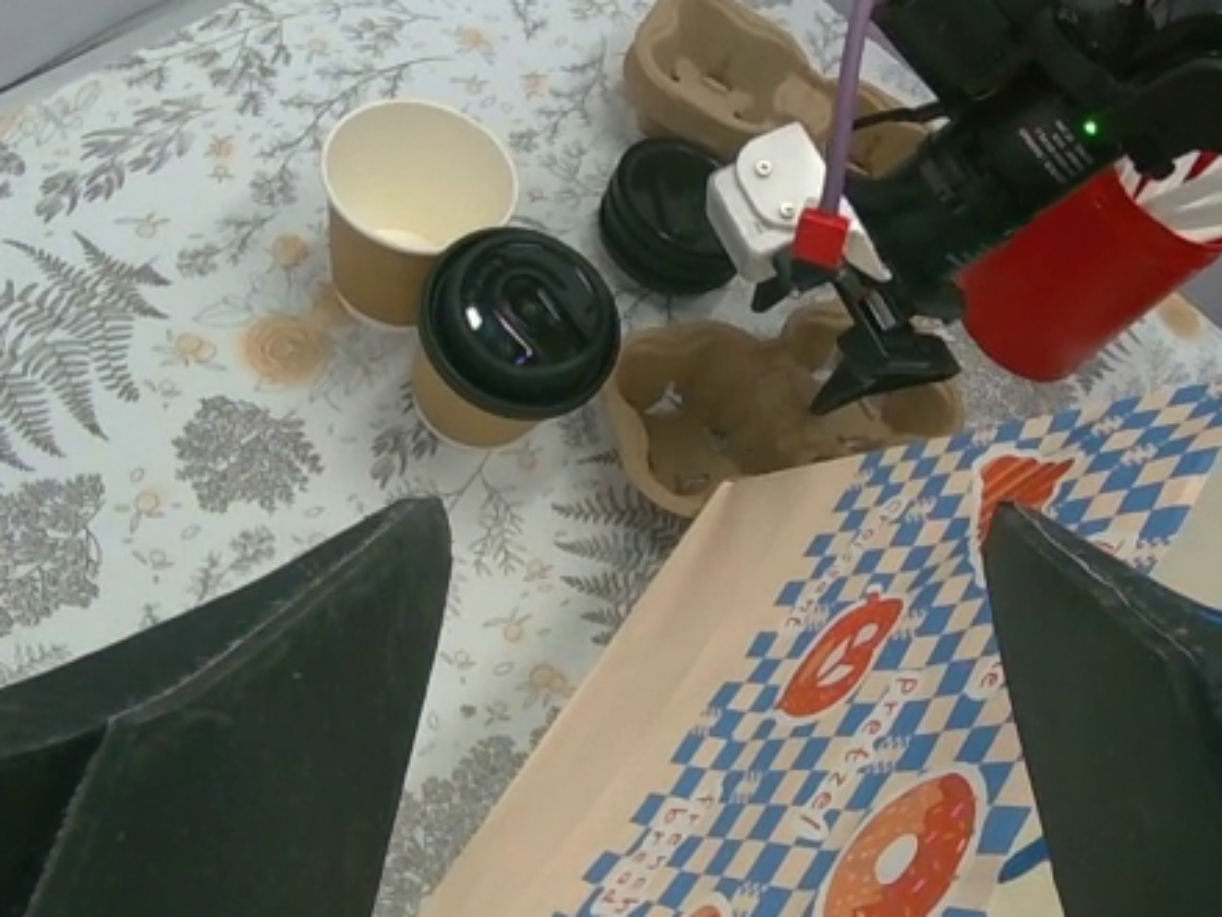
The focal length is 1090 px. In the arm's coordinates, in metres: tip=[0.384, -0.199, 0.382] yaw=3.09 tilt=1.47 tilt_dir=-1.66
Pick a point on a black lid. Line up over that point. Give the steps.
Black lid: pixel (516, 322)
Where the gripper would land: (380, 907)
Error right in the image: about 0.004 m
Error up in the image: about 0.210 m
Image right, in the arm's axes = (cos(yaw), sin(yaw)) = (cos(3.09), sin(3.09)) = (-0.999, 0.052)
Image up, in the arm's axes = (-sin(yaw), cos(yaw)) = (-0.052, -0.999)
Move = error right * image right + error up * image up = 0.004 * (-0.999, 0.052) + 0.210 * (-0.052, -0.999) = (-0.015, -0.210) m
Goal = tip + move = (0.384, -0.199) + (-0.015, -0.210) = (0.369, -0.409) m
Distance to move = sqrt((-0.015)^2 + (-0.210)^2) = 0.211 m
Lined up already (within 0.02 m)? 0.211 >= 0.02, so no
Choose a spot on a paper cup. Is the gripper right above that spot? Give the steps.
Paper cup: pixel (419, 175)
Where the gripper would land: (380, 907)
Error right in the image: about -0.047 m (measured in the arm's xy plane; from this camera angle, the point appears right of the landing spot)
Error up in the image: about 0.302 m
Image right, in the arm's axes = (cos(yaw), sin(yaw)) = (cos(3.09), sin(3.09)) = (-0.999, 0.052)
Image up, in the arm's axes = (-sin(yaw), cos(yaw)) = (-0.052, -0.999)
Move = error right * image right + error up * image up = -0.047 * (-0.999, 0.052) + 0.302 * (-0.052, -0.999) = (0.031, -0.304) m
Goal = tip + move = (0.384, -0.199) + (0.031, -0.304) = (0.415, -0.503) m
Distance to move = sqrt(0.031^2 + (-0.304)^2) = 0.306 m
Lined up (within 0.02 m)? 0.306 >= 0.02, so no
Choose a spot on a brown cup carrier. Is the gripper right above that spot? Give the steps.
Brown cup carrier: pixel (707, 400)
Where the gripper would land: (380, 907)
Error right in the image: about 0.127 m
Error up in the image: about 0.261 m
Image right, in the arm's axes = (cos(yaw), sin(yaw)) = (cos(3.09), sin(3.09)) = (-0.999, 0.052)
Image up, in the arm's axes = (-sin(yaw), cos(yaw)) = (-0.052, -0.999)
Move = error right * image right + error up * image up = 0.127 * (-0.999, 0.052) + 0.261 * (-0.052, -0.999) = (-0.140, -0.254) m
Goal = tip + move = (0.384, -0.199) + (-0.140, -0.254) = (0.244, -0.453) m
Distance to move = sqrt((-0.140)^2 + (-0.254)^2) = 0.290 m
Lined up (within 0.02 m)? 0.290 >= 0.02, so no
